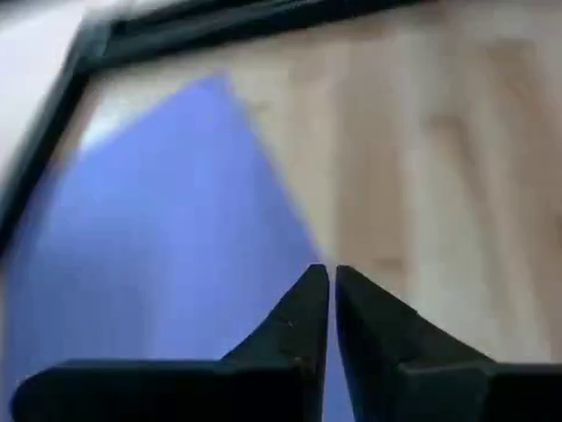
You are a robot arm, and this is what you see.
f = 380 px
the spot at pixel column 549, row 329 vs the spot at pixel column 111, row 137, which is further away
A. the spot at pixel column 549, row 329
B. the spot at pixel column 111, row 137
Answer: B.
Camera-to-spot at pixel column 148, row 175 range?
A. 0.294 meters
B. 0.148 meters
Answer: A.
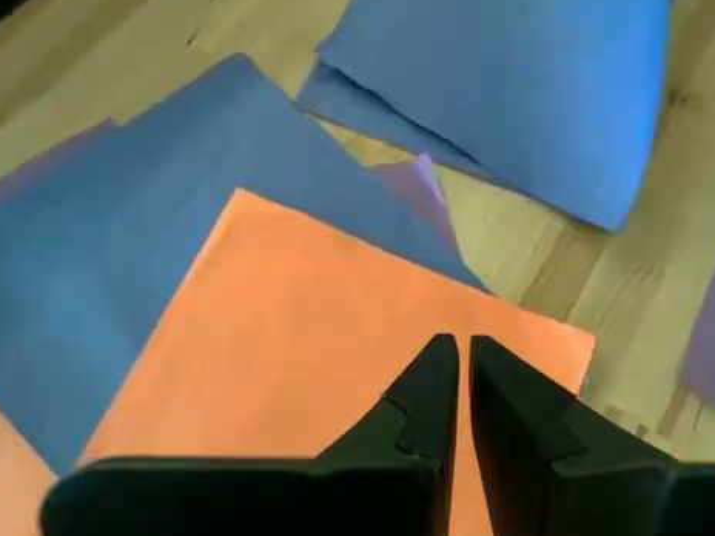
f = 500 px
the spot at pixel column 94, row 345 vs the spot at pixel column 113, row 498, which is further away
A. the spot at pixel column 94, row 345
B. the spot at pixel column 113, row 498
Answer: A.
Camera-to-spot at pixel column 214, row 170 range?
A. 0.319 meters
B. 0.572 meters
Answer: A.
